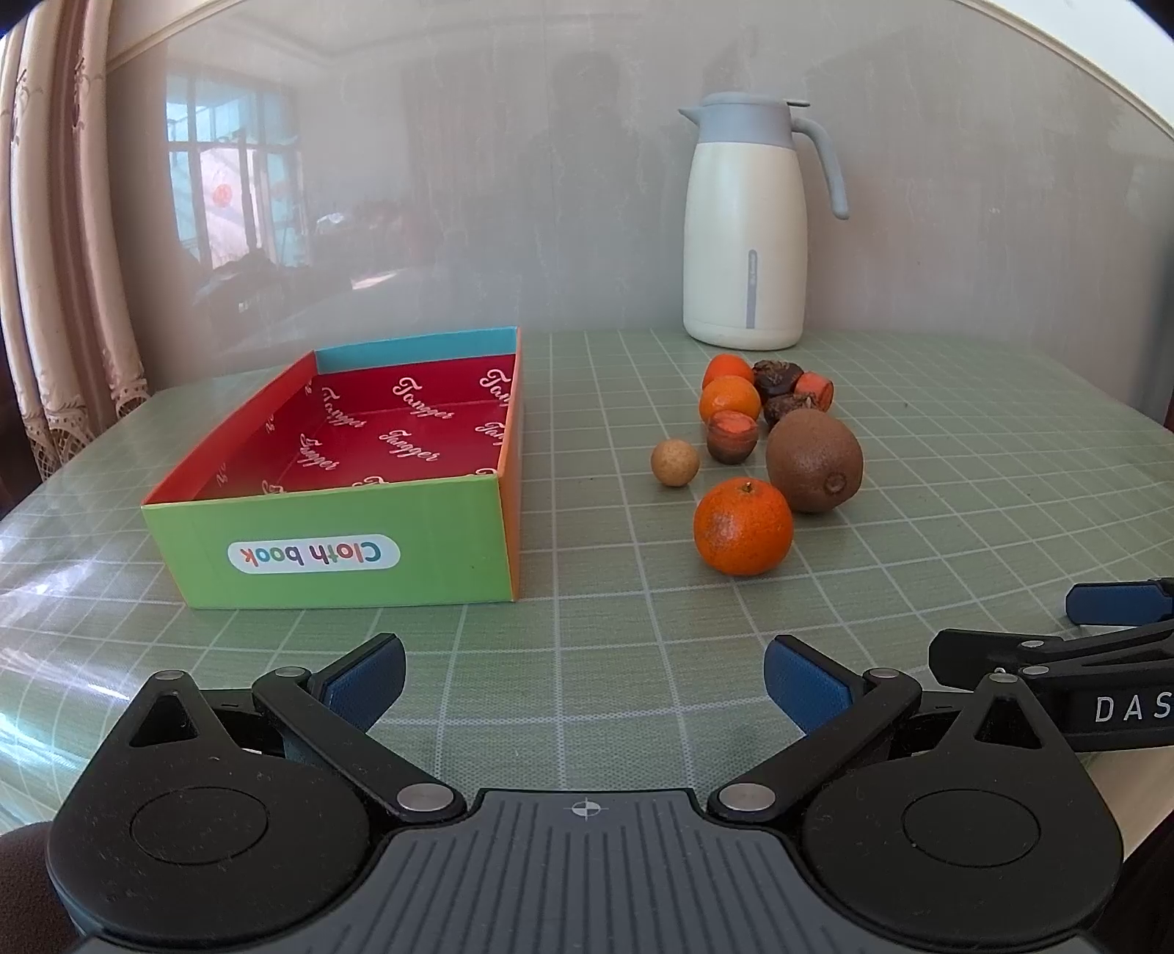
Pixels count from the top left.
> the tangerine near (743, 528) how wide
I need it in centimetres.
4.1 centimetres
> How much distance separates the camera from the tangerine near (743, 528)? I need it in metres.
0.210 metres
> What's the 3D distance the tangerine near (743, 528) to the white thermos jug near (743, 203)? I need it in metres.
0.383 metres
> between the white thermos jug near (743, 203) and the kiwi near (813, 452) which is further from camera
The white thermos jug
